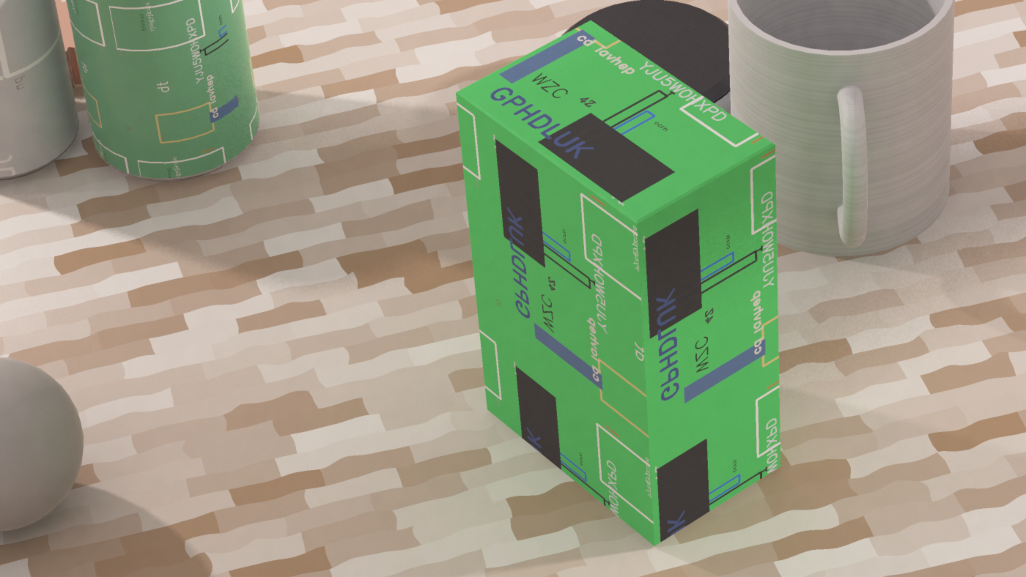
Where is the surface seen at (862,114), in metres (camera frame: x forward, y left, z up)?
(1.250, -0.137, 0.068)

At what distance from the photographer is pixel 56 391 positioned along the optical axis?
47.68 inches

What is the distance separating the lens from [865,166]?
1.25 metres

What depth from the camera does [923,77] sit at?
4.180 ft

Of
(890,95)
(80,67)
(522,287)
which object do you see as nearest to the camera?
(522,287)

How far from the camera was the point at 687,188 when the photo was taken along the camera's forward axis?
3.637 feet

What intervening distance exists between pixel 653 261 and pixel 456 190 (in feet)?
0.88

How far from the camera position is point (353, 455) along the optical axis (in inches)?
49.22

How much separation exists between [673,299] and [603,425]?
77 mm

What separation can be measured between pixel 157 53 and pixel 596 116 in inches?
10.55

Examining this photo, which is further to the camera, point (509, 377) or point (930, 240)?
point (930, 240)

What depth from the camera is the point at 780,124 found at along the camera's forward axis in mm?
1287

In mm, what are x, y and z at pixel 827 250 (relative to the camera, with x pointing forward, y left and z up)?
(1320, -130, 16)

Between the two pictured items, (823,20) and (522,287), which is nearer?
(522,287)

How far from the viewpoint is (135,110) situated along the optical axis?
1.36m

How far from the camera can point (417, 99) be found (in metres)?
1.42

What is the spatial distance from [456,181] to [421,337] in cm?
10.1

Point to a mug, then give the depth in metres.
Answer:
[848,115], 1.248 metres
